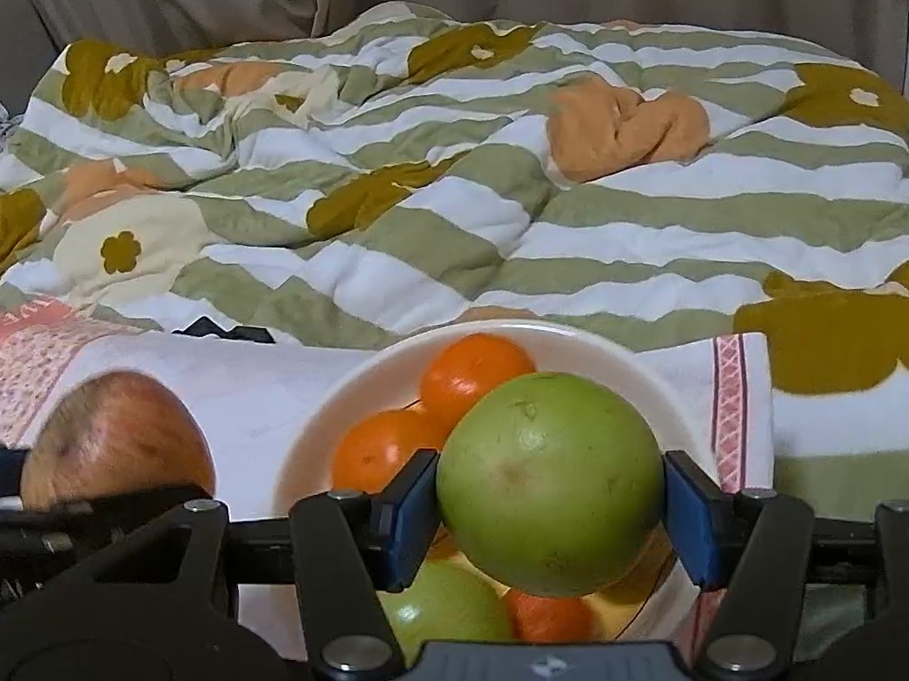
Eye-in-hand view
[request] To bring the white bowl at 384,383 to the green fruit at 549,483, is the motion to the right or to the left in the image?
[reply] right
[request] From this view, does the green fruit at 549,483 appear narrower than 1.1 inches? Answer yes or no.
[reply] No.
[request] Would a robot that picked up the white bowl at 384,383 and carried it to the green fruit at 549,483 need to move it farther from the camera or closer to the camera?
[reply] closer
